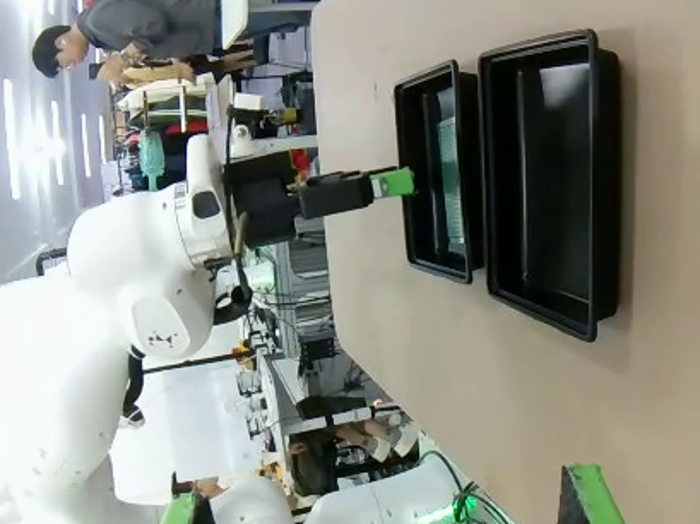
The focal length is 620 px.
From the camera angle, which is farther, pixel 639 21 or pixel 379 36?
pixel 379 36

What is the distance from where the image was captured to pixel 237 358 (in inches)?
113.77

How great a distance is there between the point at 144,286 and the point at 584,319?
15.52 inches

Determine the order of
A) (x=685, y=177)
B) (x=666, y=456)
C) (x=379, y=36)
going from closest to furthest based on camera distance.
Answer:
1. (x=685, y=177)
2. (x=666, y=456)
3. (x=379, y=36)

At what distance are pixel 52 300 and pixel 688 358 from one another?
4.242m

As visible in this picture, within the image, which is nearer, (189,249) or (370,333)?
(189,249)

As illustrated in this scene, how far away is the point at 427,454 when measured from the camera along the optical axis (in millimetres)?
1096

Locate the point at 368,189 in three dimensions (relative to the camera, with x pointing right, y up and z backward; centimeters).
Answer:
(1.6, 6.6, -55.9)

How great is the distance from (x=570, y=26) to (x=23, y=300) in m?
4.232

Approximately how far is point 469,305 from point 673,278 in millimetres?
273

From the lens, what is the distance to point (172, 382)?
109.49 inches

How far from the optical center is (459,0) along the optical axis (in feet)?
1.716

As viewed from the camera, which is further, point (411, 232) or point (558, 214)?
point (411, 232)

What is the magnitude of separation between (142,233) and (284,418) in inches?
87.34

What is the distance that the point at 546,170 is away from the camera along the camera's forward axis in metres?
0.429

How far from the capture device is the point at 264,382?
8.852 feet

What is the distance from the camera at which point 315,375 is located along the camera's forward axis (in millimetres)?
3258

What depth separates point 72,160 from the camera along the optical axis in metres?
6.602

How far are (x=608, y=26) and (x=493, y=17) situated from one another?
0.145 meters

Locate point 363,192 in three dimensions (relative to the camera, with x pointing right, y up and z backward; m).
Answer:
(0.012, 0.063, -0.556)

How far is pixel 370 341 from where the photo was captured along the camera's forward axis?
911 millimetres

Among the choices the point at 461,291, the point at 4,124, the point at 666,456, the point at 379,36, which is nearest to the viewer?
the point at 666,456

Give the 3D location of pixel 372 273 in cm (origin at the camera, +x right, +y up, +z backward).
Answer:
(3.0, -1.5, -85.8)
